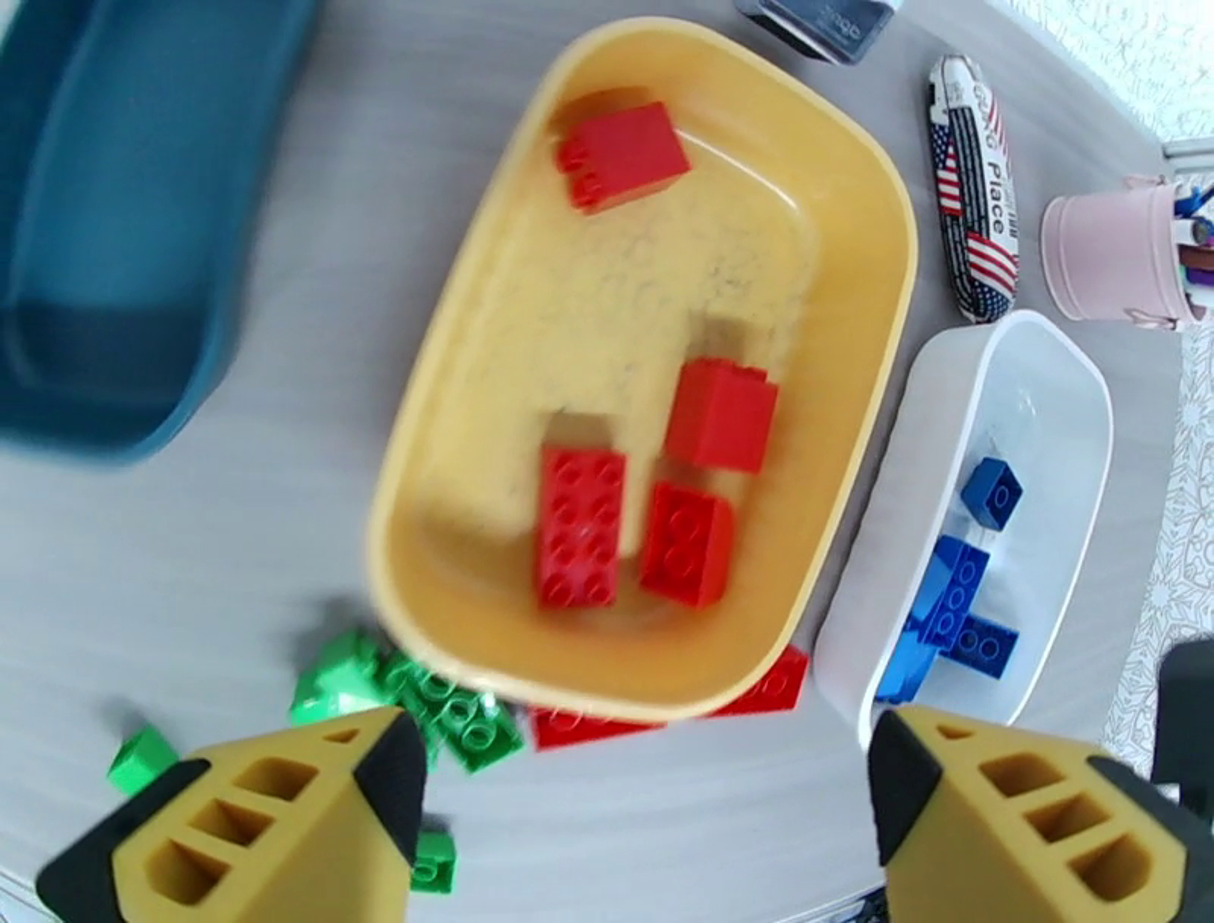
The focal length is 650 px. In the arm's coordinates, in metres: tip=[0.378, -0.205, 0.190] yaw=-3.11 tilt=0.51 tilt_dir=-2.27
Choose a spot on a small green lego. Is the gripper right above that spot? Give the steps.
Small green lego: at (436, 847)
Going straight down, the gripper lands at: (475, 522)
Gap right in the picture ≈ -0.036 m
Gap up in the picture ≈ -0.164 m
Picture right, in the arm's axes = (cos(yaw), sin(yaw)) = (cos(-3.11), sin(-3.11)) = (-1.000, -0.032)
Picture up, in the arm's axes = (-sin(yaw), cos(yaw)) = (0.032, -1.000)
Move = gap right × picture right + gap up × picture up = -0.036 × (-1.000, -0.032) + (-0.164) × (0.032, -1.000) = (0.031, 0.165) m
New position = tip + move = (0.378, -0.205) + (0.031, 0.165) = (0.409, -0.040) m
Distance to move = √(0.031² + 0.165²) = 0.168 m
Lined up (within 0.02 m)? 0.168 ≥ 0.02, so no
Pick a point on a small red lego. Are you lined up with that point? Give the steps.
Small red lego: at (621, 155)
Going straight down, the gripper lands at: (475, 522)
Gap right in the picture ≈ 0.048 m
Gap up in the picture ≈ 0.143 m
Picture right, in the arm's axes = (cos(yaw), sin(yaw)) = (cos(-3.11), sin(-3.11)) = (-1.000, -0.032)
Picture up, in the arm's axes = (-sin(yaw), cos(yaw)) = (0.032, -1.000)
Move = gap right × picture right + gap up × picture up = 0.048 × (-1.000, -0.032) + 0.143 × (0.032, -1.000) = (-0.043, -0.145) m
New position = tip + move = (0.378, -0.205) + (-0.043, -0.145) = (0.335, -0.350) m
Distance to move = √((-0.043)² + (-0.145)²) = 0.151 m
Lined up (within 0.02 m)? 0.151 ≥ 0.02, so no
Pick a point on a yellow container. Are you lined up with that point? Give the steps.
Yellow container: at (773, 261)
Going straight down, the gripper lands at: (475, 522)
Gap right in the picture ≈ 0.135 m
Gap up in the picture ≈ 0.114 m
Picture right, in the arm's axes = (cos(yaw), sin(yaw)) = (cos(-3.11), sin(-3.11)) = (-1.000, -0.032)
Picture up, in the arm's axes = (-sin(yaw), cos(yaw)) = (0.032, -1.000)
Move = gap right × picture right + gap up × picture up = 0.135 × (-1.000, -0.032) + 0.114 × (0.032, -1.000) = (-0.131, -0.118) m
New position = tip + move = (0.378, -0.205) + (-0.131, -0.118) = (0.247, -0.323) m
Distance to move = √((-0.131)² + (-0.118)²) = 0.176 m
Lined up (within 0.02 m)? 0.176 ≥ 0.02, so no
